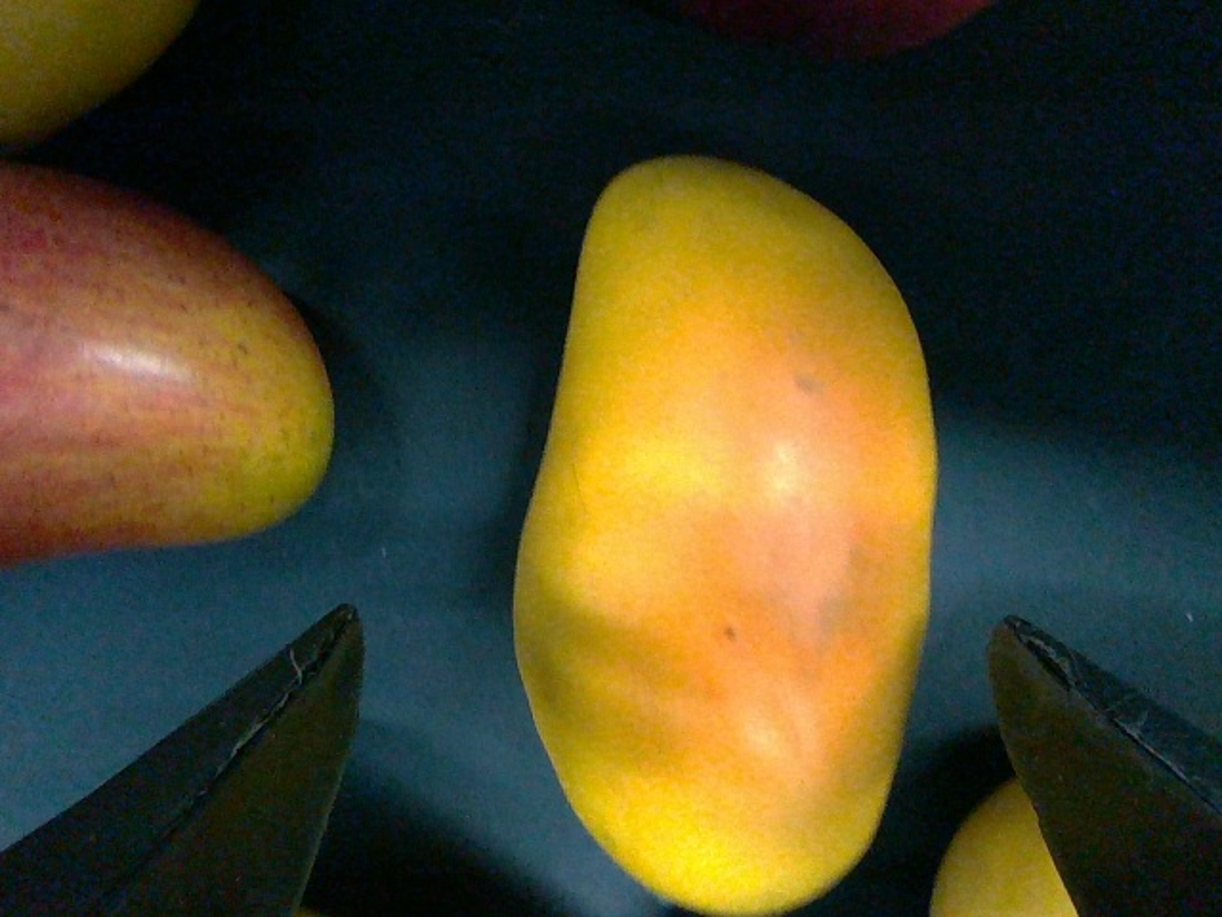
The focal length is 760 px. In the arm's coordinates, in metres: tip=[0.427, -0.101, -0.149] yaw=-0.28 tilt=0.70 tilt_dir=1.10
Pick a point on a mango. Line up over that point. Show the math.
Mango: at (726, 480)
Where the gripper would land: (670, 638)
Error right in the image ~ 0.005 m
Error up in the image ~ 0.020 m
Image right, in the arm's axes = (cos(yaw), sin(yaw)) = (cos(-0.28), sin(-0.28)) = (0.961, -0.276)
Image up, in the arm's axes = (-sin(yaw), cos(yaw)) = (0.276, 0.961)
Move = error right * image right + error up * image up = 0.005 * (0.961, -0.276) + 0.020 * (0.276, 0.961) = (0.010, 0.018) m
Target = tip + move = (0.427, -0.101) + (0.010, 0.018) = (0.437, -0.083) m
Distance to move = sqrt(0.010**2 + 0.018**2) = 0.021 m
Lined up before the move (within 0.02 m)? 0.021 >= 0.02, so no
